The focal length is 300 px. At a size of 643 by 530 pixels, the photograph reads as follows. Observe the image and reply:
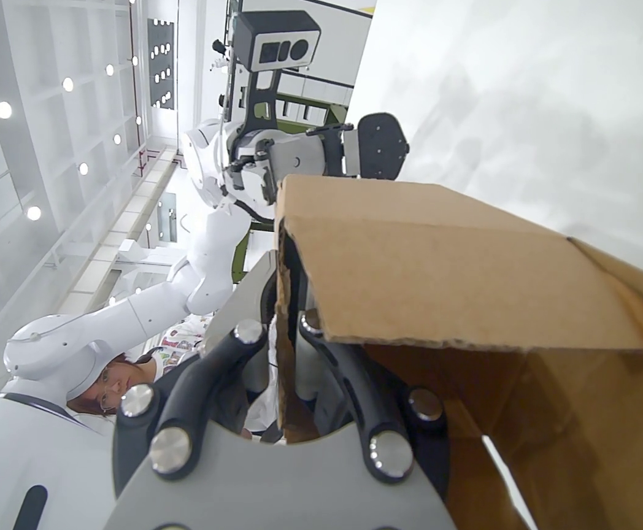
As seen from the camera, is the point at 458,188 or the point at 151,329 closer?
the point at 458,188

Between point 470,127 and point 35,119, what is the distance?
5.492 m

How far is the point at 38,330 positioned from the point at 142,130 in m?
6.805

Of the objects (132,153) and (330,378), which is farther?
(132,153)

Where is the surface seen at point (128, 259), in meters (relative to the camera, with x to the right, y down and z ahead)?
(-3.469, -0.112, 4.882)

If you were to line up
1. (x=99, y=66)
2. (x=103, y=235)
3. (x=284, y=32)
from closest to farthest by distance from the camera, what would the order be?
1. (x=284, y=32)
2. (x=99, y=66)
3. (x=103, y=235)

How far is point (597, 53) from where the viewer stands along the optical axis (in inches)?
6.06

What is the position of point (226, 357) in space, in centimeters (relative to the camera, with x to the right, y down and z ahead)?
(-2.5, 2.4, 7.6)

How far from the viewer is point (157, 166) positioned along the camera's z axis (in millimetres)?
5723

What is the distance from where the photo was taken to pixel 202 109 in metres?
5.233

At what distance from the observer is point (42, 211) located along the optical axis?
387.8 cm

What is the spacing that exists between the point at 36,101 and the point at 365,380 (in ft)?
18.427

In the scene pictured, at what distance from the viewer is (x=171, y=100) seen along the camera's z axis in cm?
533.3

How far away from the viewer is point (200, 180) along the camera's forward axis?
0.354 metres

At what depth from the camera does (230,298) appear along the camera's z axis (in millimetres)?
99

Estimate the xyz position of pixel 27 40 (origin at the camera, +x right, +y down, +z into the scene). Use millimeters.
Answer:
(-3852, -2937, 2971)

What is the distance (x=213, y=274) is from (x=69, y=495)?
1.170ft

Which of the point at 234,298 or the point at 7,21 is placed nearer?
the point at 234,298

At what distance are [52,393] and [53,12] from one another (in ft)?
18.523

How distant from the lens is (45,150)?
3.609 m

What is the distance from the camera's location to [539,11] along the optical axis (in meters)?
0.184

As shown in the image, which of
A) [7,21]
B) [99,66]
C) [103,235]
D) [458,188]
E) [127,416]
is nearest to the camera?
[127,416]

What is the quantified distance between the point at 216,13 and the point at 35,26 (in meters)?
2.602
